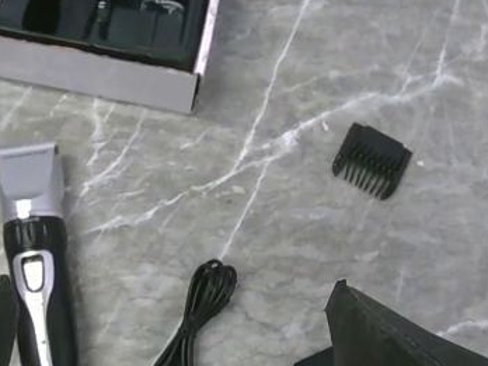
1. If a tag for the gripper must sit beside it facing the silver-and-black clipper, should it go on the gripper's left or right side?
left
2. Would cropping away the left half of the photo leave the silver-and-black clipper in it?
no
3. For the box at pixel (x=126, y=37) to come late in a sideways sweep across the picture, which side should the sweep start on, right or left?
right
